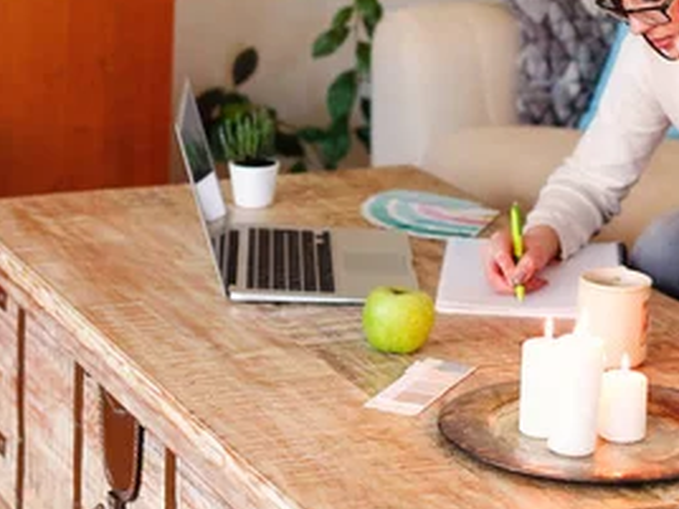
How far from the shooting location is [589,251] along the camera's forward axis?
8.65 ft

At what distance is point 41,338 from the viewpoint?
8.44 ft

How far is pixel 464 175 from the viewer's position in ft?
11.0

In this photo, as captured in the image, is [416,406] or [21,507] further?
[21,507]

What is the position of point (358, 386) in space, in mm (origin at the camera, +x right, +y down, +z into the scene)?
(19, 132, 2143)

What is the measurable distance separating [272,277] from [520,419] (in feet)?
1.73

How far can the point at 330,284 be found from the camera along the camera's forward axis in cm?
245

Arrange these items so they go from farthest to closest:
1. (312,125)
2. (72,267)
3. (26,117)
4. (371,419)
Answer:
(312,125)
(26,117)
(72,267)
(371,419)

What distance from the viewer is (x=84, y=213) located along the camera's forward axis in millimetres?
2748

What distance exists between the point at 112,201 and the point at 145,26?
70 cm

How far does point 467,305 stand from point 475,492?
21.6 inches

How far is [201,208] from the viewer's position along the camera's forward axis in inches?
101

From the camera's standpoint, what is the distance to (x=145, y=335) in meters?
2.29

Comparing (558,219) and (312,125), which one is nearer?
(558,219)

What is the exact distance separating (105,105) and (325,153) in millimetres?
613

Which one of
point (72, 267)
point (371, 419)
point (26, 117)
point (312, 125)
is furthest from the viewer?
point (312, 125)

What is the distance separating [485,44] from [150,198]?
3.09ft

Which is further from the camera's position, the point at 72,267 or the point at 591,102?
the point at 591,102

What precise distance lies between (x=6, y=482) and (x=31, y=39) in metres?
0.90

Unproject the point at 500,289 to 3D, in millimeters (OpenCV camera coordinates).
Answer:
(184, 40, 2444)

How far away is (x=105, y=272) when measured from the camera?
2509 millimetres

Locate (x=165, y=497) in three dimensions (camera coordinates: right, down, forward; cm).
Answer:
(-18, 25, 223)

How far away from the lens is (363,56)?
12.8 ft
